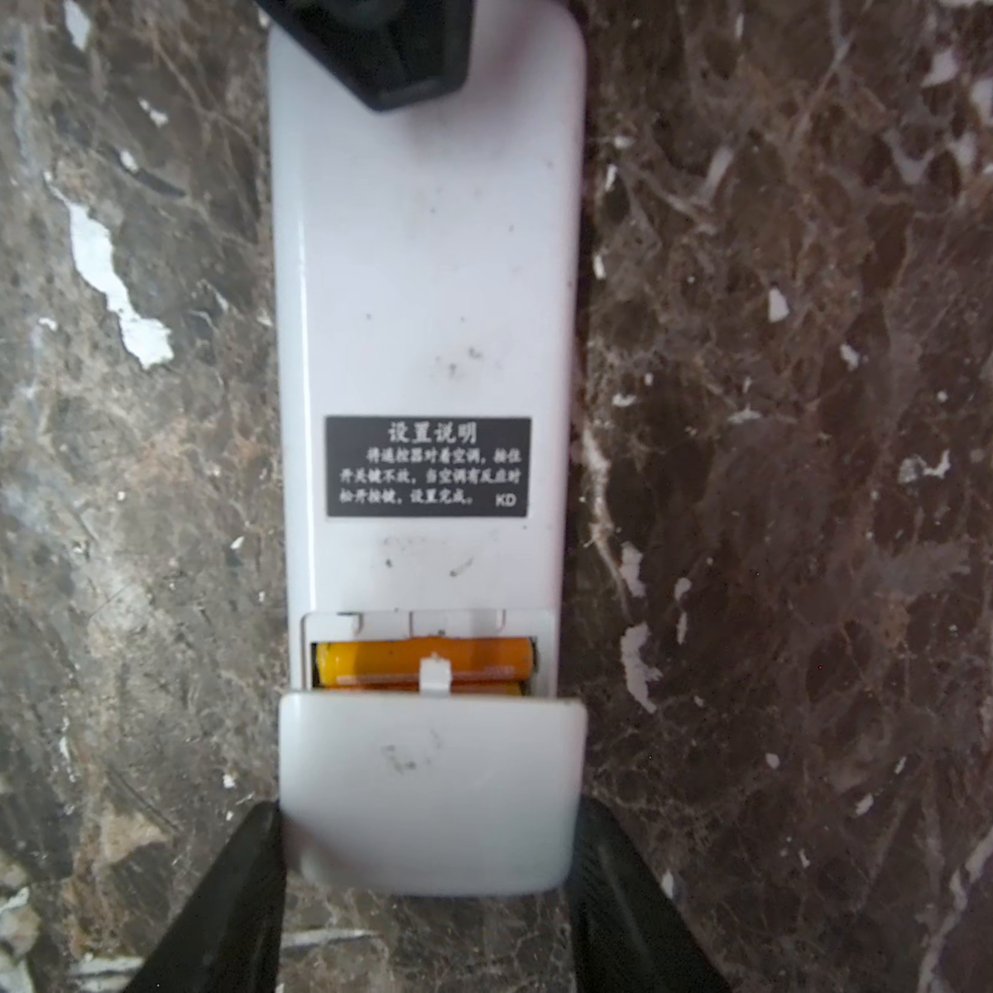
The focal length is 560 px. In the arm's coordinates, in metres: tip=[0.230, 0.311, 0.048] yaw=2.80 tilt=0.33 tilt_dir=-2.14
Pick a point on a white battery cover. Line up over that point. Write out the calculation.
White battery cover: at (432, 774)
Spot straight below the gripper: (414, 835)
Error right in the picture ≈ 0.003 m
Error up in the picture ≈ 0.014 m
Picture right, in the arm's axes = (cos(yaw), sin(yaw)) = (cos(2.80), sin(2.80)) = (-0.942, 0.335)
Picture up, in the arm's axes = (-sin(yaw), cos(yaw)) = (-0.335, -0.942)
Move = error right · picture right + error up · picture up = 0.003 · (-0.942, 0.335) + 0.014 · (-0.335, -0.942) = (-0.008, -0.012) m
New position = tip + move = (0.230, 0.311) + (-0.008, -0.012) = (0.222, 0.299) m
Distance to move = √((-0.008)² + (-0.012)²) = 0.014 m
Already lined up (within 0.02 m)? 0.014 < 0.02, so yes
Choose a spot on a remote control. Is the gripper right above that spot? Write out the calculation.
Remote control: at (428, 284)
Spot straight below the gripper: (414, 835)
Error right in the picture ≈ 0.003 m
Error up in the picture ≈ 0.087 m
Picture right, in the arm's axes = (cos(yaw), sin(yaw)) = (cos(2.80), sin(2.80)) = (-0.942, 0.335)
Picture up, in the arm's axes = (-sin(yaw), cos(yaw)) = (-0.335, -0.942)
Move = error right · picture right + error up · picture up = 0.003 · (-0.942, 0.335) + 0.087 · (-0.335, -0.942) = (-0.032, -0.081) m
New position = tip + move = (0.230, 0.311) + (-0.032, -0.081) = (0.198, 0.230) m
Distance to move = √((-0.032)² + (-0.081)²) = 0.087 m
Lined up (within 0.02 m)? 0.087 ≥ 0.02, so no
